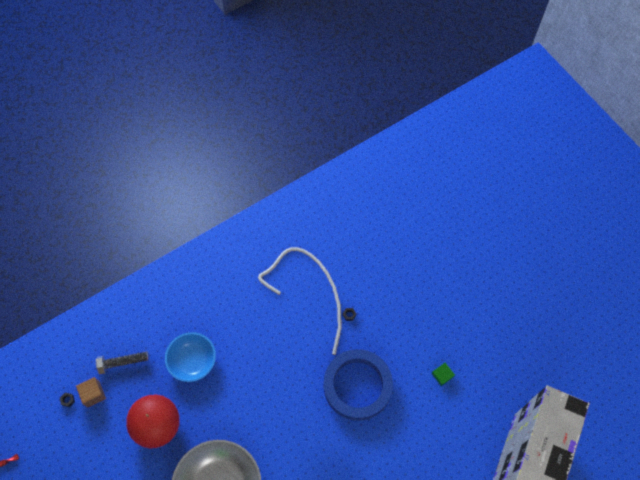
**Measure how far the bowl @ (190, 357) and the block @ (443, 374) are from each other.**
Approx. 39.7 cm.

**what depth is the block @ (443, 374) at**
Approx. 118.5 cm.

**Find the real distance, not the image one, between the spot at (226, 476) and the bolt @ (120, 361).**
Approx. 24.3 cm.

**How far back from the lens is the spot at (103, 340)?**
Approx. 122.4 cm.

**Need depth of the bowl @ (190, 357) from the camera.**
Approx. 120.8 cm.

